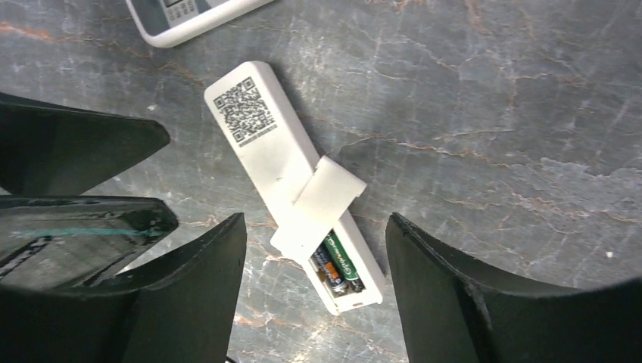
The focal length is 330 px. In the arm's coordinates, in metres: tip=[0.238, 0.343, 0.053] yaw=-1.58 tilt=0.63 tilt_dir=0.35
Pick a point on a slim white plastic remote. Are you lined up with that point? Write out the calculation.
Slim white plastic remote: at (308, 194)
Going straight down, the gripper lands at: (327, 202)
Gap right in the picture ≈ -0.010 m
Gap up in the picture ≈ 0.004 m
Picture right, in the arm's axes = (cos(yaw), sin(yaw)) = (cos(-1.58), sin(-1.58)) = (-0.009, -1.000)
Picture up, in the arm's axes = (-sin(yaw), cos(yaw)) = (1.000, -0.009)
Move = gap right · picture right + gap up · picture up = -0.010 · (-0.009, -1.000) + 0.004 · (1.000, -0.009) = (0.004, 0.010) m
Goal = tip + move = (0.238, 0.343) + (0.004, 0.010) = (0.242, 0.353) m
Length of the move = √(0.004² + 0.010²) = 0.011 m
Lined up (within 0.02 m)? 0.011 < 0.02, so yes
